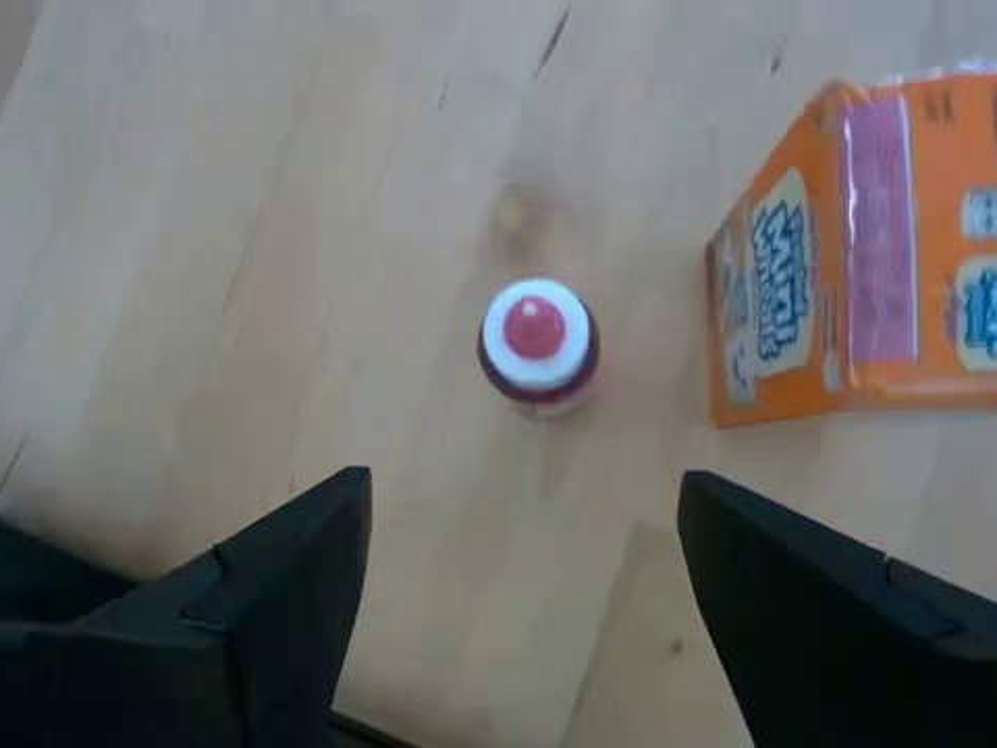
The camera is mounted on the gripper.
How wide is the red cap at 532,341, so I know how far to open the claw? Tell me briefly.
Around 1.6 cm, I'd say.
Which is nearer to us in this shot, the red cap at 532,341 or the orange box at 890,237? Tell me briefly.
It looks like the orange box is nearer.
